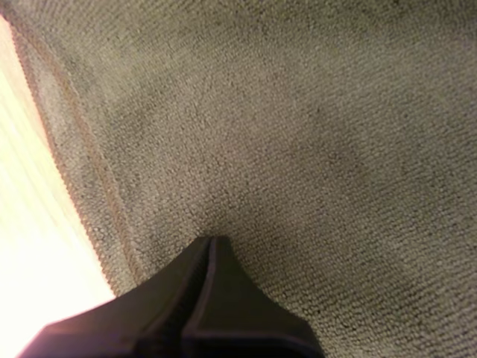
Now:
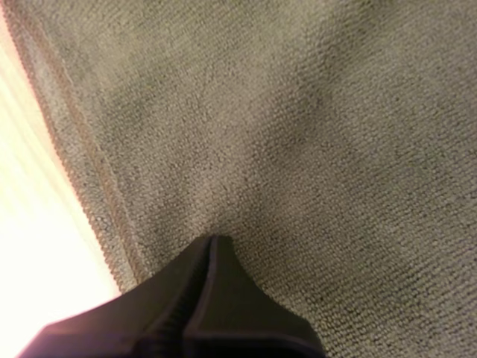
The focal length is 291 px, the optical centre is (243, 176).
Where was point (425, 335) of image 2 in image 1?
out of view
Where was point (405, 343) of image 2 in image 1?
out of view
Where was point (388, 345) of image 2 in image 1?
out of view
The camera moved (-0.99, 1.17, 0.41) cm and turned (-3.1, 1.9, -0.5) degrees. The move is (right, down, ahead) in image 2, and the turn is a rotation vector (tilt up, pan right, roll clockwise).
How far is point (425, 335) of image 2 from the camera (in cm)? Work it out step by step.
Same point in image 1: out of view, so can't triangulate
Depth by eye ≈ 14.3 cm
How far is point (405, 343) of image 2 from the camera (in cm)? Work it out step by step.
Same point in image 1: out of view, so can't triangulate
Depth by eye ≈ 14.5 cm
